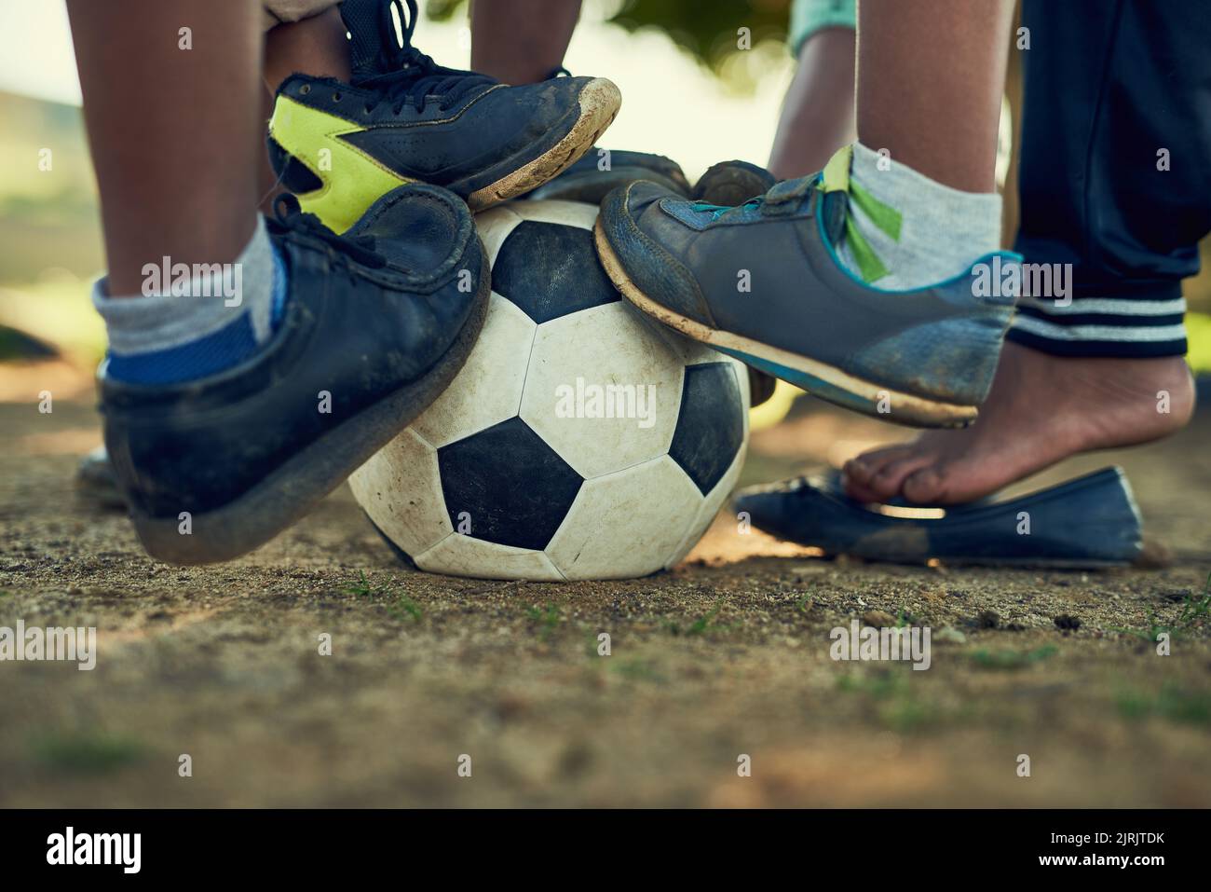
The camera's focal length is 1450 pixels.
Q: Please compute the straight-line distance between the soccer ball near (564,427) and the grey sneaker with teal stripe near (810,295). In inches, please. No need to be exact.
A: approximately 6 in
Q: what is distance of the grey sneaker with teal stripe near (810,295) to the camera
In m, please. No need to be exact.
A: approximately 0.76 m
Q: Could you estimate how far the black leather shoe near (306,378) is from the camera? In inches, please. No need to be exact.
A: approximately 28 in
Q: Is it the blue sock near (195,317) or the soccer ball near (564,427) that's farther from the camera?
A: the soccer ball
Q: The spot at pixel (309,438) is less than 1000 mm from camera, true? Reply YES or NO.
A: YES
